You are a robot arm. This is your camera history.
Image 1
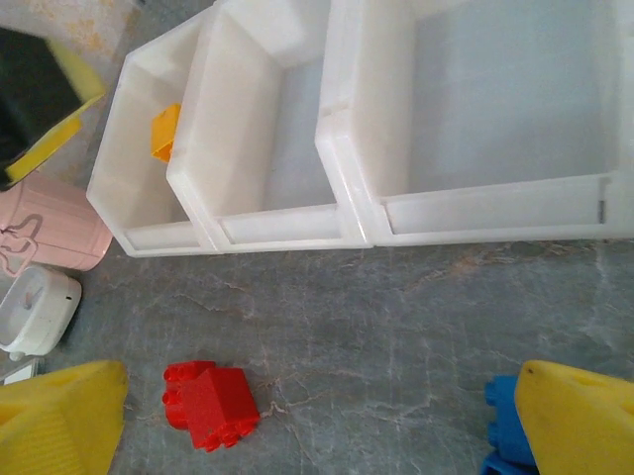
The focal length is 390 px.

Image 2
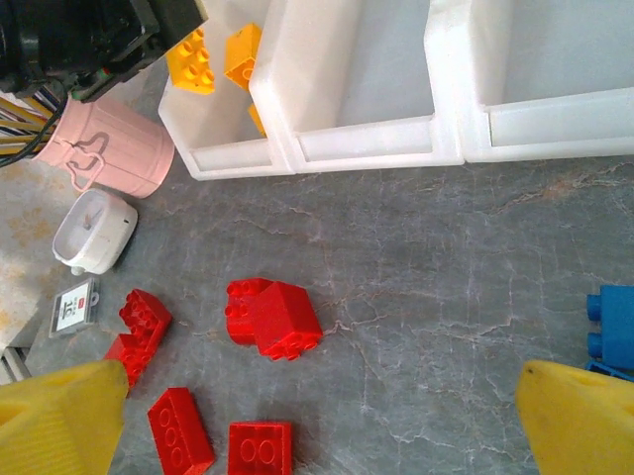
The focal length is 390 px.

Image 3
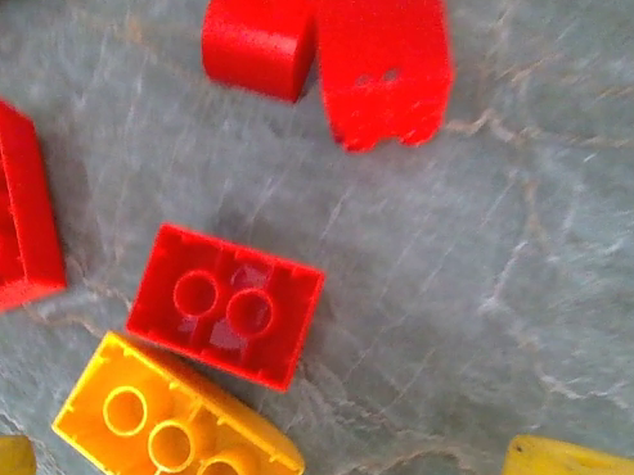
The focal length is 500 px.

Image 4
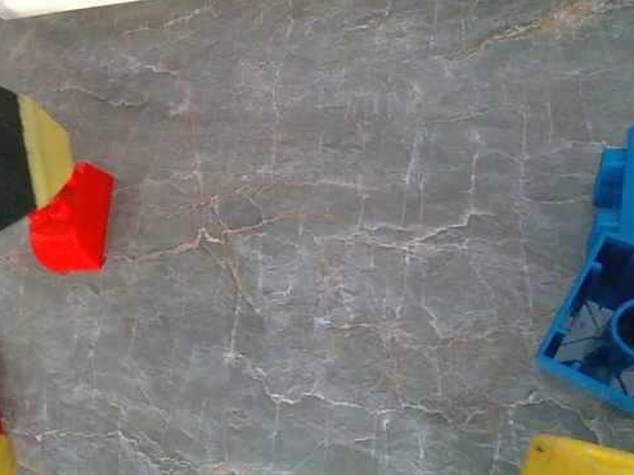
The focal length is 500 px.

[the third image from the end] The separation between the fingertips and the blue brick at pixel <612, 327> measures 5.0 inches.
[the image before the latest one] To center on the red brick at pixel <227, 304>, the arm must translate left.
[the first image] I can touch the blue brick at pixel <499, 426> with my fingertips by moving 2.8 inches to the right, 2.6 inches down and 1.5 inches forward.
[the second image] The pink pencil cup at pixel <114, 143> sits 15.2 inches from the gripper's fingertips.
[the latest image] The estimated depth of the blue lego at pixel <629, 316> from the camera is 4.2 inches.
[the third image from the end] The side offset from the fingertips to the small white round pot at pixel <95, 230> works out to 9.5 inches to the left.
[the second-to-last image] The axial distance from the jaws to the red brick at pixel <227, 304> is 2.0 inches.
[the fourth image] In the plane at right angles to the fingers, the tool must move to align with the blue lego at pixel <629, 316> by 3.1 inches to the right and 0.7 inches up.
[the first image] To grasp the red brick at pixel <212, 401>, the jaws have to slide left.
